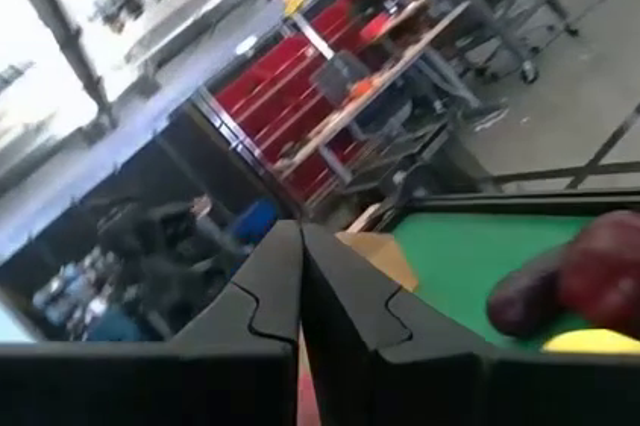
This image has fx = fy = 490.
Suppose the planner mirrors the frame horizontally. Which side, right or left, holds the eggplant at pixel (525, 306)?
Left
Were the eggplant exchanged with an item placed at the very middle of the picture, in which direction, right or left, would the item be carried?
Right
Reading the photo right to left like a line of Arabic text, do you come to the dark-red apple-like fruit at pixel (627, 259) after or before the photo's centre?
Before
